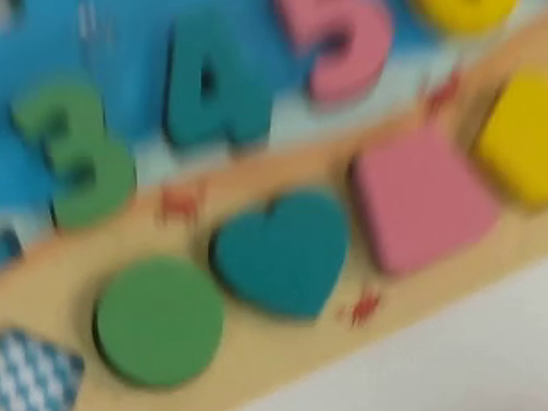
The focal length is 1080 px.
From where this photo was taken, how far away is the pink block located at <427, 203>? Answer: 28.7 centimetres.
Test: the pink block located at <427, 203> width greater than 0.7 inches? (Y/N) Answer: Y.
